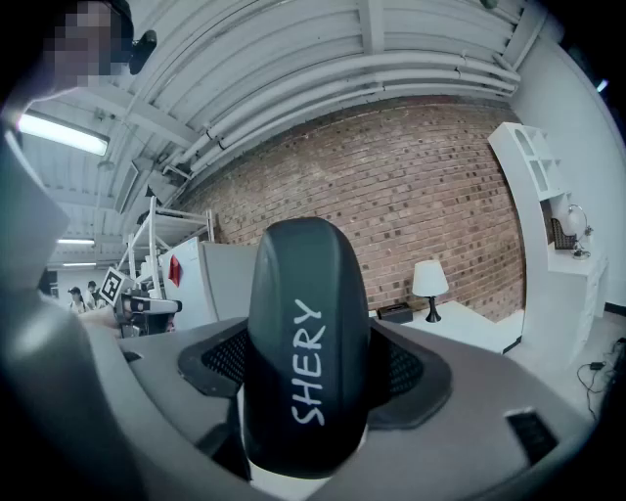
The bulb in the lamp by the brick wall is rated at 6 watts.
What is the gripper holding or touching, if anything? It appears to be holding a dark, rounded, oblong object with SHERY written on it.
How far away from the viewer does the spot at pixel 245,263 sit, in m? 1.030
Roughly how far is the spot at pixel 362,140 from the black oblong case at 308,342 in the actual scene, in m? 1.411
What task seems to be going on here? An object seems to be being picked up or carried with the gripper.
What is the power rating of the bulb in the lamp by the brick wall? 6 watts
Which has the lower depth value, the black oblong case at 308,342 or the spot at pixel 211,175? black oblong case at 308,342
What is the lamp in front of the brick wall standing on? A white tabletop
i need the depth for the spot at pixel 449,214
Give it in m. 0.849
